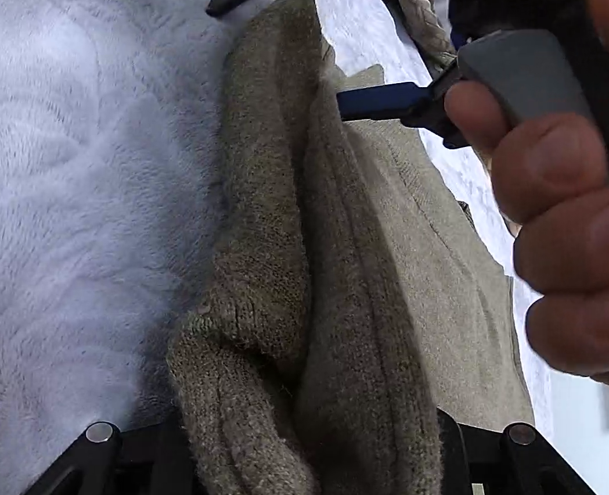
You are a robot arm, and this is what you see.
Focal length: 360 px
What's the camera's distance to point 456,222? Approximately 11.8 inches
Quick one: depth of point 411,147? Approximately 10.3 inches
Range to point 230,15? Approximately 5.1 inches
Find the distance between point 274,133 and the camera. Approximately 4.0 inches
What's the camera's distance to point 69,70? Approximately 2.6 inches
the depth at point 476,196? Approximately 16.8 inches
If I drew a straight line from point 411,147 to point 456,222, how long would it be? Approximately 3.4 inches
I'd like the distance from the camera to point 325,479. Approximately 2.6 inches
